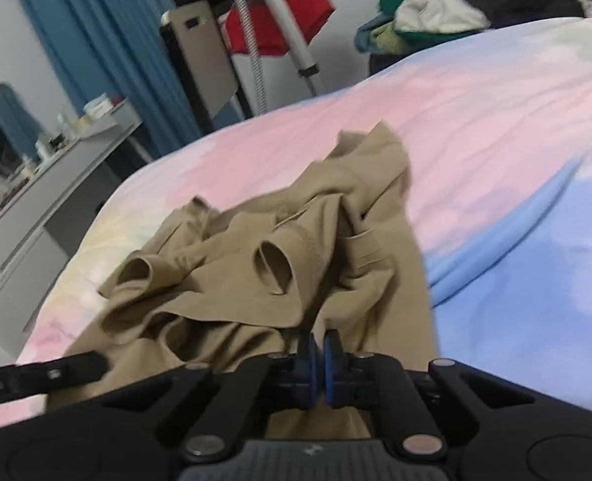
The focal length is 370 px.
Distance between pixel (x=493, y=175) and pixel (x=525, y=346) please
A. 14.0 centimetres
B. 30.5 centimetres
A
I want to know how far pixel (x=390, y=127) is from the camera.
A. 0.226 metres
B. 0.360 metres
B
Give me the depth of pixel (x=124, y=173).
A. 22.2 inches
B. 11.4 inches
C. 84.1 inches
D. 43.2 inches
C
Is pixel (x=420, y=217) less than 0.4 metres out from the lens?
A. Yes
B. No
A
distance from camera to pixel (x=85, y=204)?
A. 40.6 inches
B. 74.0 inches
B
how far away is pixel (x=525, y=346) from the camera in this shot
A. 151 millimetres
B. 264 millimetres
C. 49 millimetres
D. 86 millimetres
A
